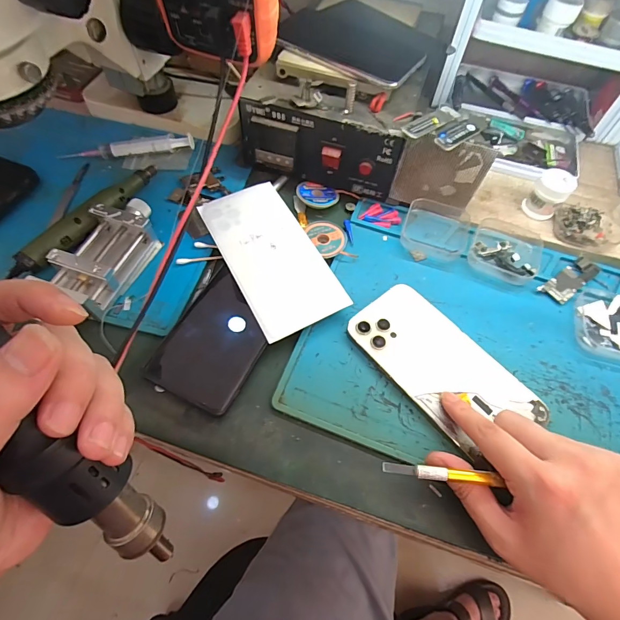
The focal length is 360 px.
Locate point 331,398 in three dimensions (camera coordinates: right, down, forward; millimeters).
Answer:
(17, 71, 287)

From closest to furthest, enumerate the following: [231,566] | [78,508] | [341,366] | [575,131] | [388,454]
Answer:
1. [78,508]
2. [388,454]
3. [341,366]
4. [575,131]
5. [231,566]

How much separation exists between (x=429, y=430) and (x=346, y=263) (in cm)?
16.7

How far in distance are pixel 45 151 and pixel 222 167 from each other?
0.199 m

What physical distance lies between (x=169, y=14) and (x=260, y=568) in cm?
53.5

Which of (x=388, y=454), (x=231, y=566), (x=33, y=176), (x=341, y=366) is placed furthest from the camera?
(x=231, y=566)

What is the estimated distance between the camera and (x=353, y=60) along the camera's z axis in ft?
1.350

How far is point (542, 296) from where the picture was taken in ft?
1.114

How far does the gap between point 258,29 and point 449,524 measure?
370 mm

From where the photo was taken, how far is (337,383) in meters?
0.294

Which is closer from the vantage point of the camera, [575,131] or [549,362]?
[549,362]

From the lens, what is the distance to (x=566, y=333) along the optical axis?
12.65 inches

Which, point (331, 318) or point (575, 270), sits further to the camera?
point (575, 270)

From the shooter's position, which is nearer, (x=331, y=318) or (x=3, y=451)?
(x=3, y=451)

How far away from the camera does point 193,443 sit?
268 mm

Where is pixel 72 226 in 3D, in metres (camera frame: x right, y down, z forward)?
(-0.216, -0.077, 0.328)

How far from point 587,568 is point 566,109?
1.701ft

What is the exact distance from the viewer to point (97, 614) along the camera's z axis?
30.90 inches

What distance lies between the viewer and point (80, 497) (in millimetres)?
154

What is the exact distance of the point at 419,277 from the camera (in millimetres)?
347

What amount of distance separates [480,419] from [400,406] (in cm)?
5.9

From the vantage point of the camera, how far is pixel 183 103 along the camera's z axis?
1.408 feet

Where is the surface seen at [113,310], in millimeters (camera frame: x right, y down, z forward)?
(-171, 1, 314)
